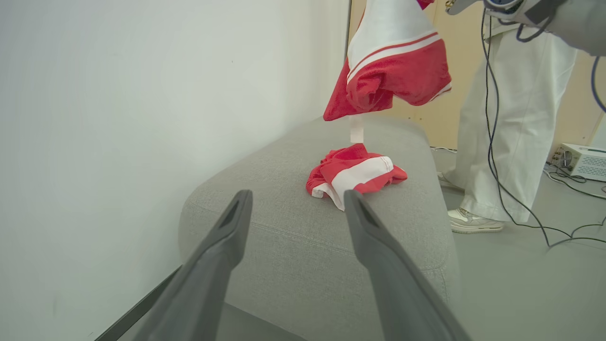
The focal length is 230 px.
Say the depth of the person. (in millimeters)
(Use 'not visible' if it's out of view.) 720
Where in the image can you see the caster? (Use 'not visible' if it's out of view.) not visible
